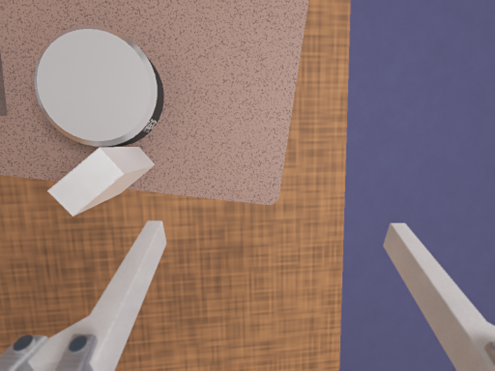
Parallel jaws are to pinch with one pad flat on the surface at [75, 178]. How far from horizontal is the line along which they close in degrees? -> 90
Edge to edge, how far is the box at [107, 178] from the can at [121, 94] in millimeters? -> 4
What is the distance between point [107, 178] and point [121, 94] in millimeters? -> 73
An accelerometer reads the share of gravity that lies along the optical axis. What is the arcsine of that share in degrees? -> 80
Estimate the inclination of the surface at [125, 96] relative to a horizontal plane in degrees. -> 0
